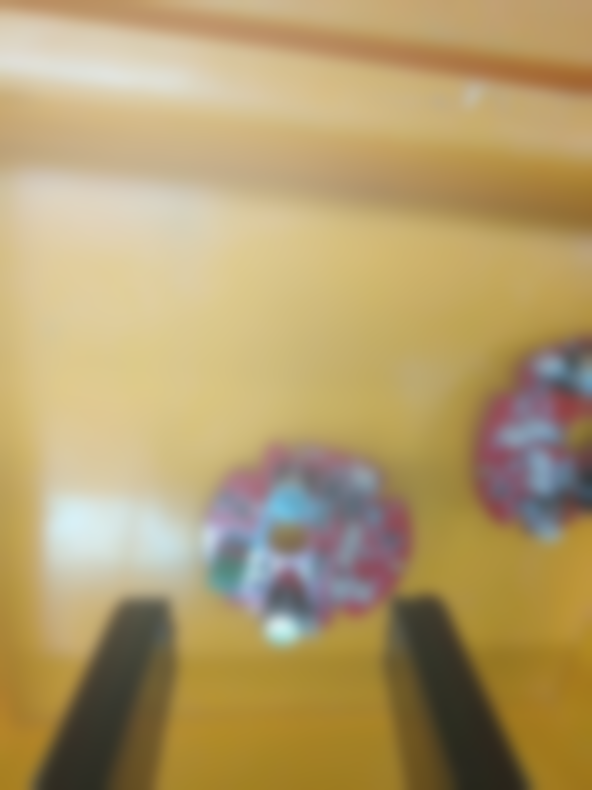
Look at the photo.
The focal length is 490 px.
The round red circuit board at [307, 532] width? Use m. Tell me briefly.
The round red circuit board at [307, 532]: about 0.091 meters.
